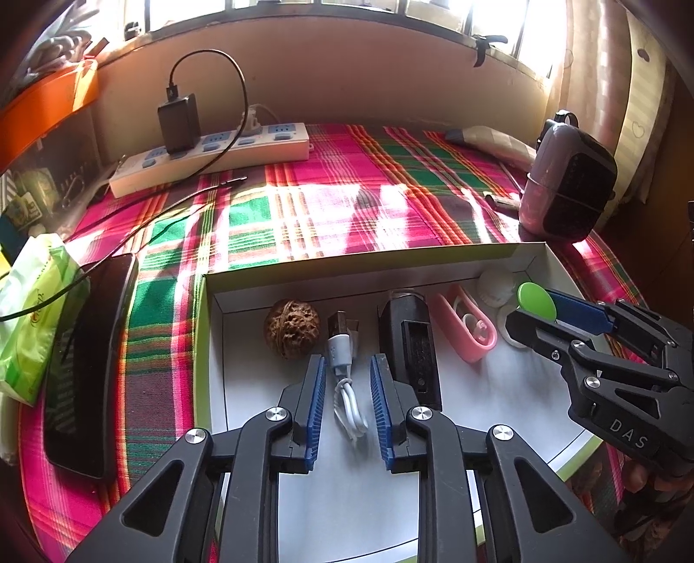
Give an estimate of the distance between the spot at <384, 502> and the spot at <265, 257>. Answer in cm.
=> 16 cm
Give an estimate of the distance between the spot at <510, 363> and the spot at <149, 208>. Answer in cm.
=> 34 cm
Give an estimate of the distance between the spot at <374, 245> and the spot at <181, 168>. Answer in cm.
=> 23 cm
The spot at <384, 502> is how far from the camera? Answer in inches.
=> 4 in
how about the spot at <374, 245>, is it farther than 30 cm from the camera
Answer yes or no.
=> No
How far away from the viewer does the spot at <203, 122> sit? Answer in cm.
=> 32 cm
